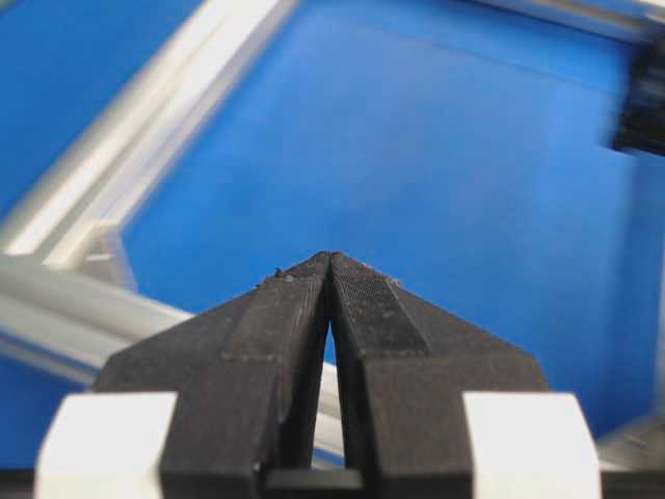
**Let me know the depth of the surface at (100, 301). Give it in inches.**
I'd estimate 10 inches.

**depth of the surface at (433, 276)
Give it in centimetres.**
29 centimetres from the camera.

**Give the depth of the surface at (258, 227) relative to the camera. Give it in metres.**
It's about 0.30 metres away.

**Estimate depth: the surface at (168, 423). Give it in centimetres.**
It's roughly 6 centimetres from the lens.

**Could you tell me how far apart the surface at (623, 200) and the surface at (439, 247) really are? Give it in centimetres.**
I'd say 10 centimetres.

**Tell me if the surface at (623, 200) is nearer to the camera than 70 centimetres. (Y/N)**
Y.

